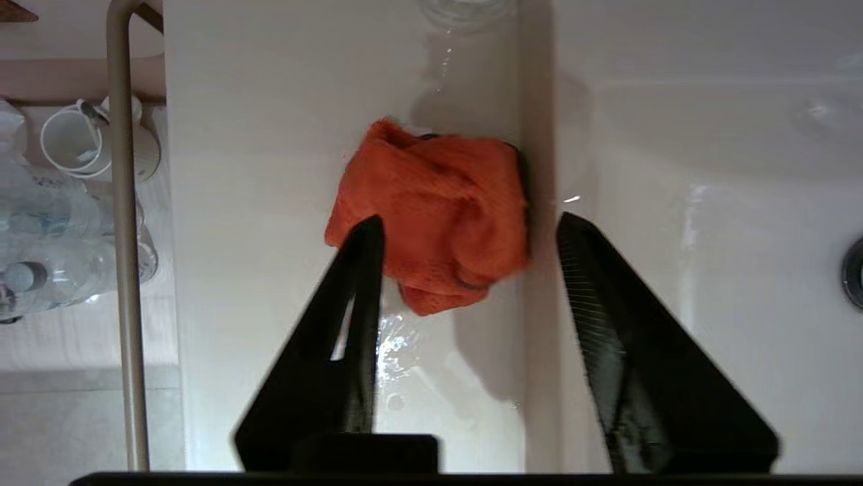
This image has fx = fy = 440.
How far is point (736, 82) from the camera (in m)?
0.253
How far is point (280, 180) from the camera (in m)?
0.280
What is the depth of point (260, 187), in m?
0.280
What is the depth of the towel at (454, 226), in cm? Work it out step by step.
True span ≈ 11.5 cm
Opposite edges: (334, 203), (528, 240)
Apparent span = sqrt((528 - 334)^2 + (240 - 203)^2) = 197 px
Distance = focal length * true span / apparent span = 440 * 11.5 / 197 = 25.7 cm
